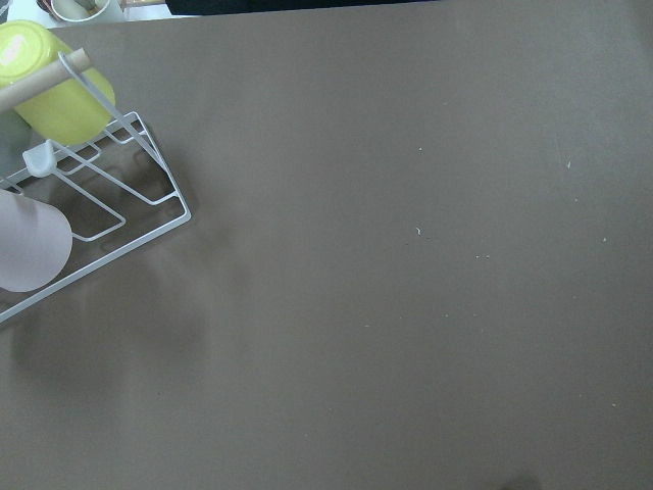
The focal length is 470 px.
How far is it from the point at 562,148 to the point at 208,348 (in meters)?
0.401

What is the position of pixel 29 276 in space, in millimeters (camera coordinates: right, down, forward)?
(-230, 22, 365)

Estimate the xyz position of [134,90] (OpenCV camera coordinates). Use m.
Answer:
(-0.211, -0.172, 0.519)

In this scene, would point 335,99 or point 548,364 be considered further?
point 335,99

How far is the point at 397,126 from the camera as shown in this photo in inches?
19.40

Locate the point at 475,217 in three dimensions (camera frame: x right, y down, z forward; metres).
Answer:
(0.146, -0.029, 0.465)

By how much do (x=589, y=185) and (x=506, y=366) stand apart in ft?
0.650

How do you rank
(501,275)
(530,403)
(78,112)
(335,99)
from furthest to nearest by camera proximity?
(335,99), (501,275), (530,403), (78,112)

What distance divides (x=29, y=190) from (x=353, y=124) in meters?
0.346

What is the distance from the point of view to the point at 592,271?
1.465 ft

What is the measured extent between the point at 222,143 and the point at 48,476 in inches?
13.93

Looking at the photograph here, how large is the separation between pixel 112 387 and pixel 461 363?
32.3 centimetres

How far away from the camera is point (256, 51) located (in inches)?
20.60

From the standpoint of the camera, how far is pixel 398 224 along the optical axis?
0.467 meters

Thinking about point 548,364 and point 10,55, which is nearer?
point 10,55

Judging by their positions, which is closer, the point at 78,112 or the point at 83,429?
the point at 78,112

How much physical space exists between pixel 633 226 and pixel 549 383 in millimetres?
174

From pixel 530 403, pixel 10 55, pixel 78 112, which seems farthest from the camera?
pixel 530 403

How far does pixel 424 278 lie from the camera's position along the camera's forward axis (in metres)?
0.453

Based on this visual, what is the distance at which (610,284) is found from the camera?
442 millimetres

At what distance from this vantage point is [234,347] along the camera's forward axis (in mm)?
446

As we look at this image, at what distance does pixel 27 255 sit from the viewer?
0.352 m

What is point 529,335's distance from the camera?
435 mm
